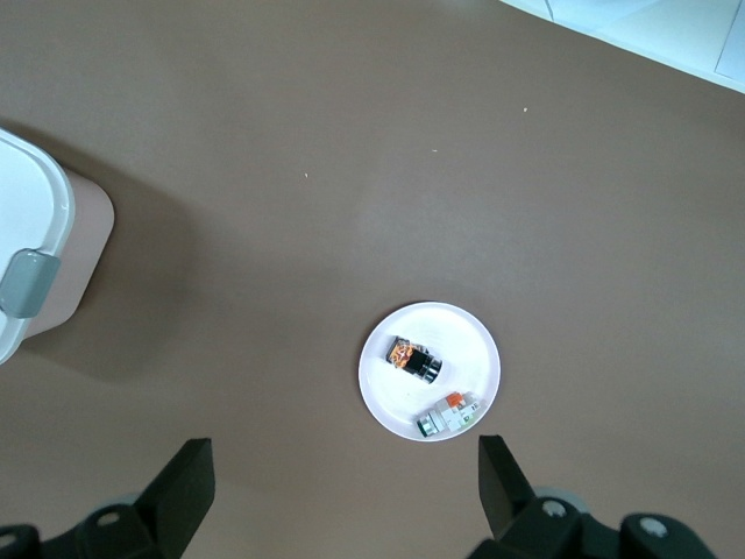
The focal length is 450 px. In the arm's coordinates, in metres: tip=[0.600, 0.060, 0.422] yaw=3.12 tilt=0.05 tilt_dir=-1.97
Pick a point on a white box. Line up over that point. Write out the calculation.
White box: at (29, 262)
Where the gripper would land: (357, 305)
Offset right in the picture ≈ -0.303 m
Offset up in the picture ≈ 0.065 m
Picture right, in the arm's axes = (cos(yaw), sin(yaw)) = (cos(3.12), sin(3.12)) = (-1.000, 0.022)
Picture up, in the arm's axes = (-sin(yaw), cos(yaw)) = (-0.022, -1.000)
Move = offset right × picture right + offset up × picture up = -0.303 × (-1.000, 0.022) + 0.065 × (-0.022, -1.000) = (0.302, -0.072) m
New position = tip + move = (0.600, 0.060) + (0.302, -0.072) = (0.902, -0.012) m
Length of the move = √(0.302² + (-0.072)²) = 0.310 m
Lined up before the move (within 0.02 m)? 0.310 ≥ 0.02, so no
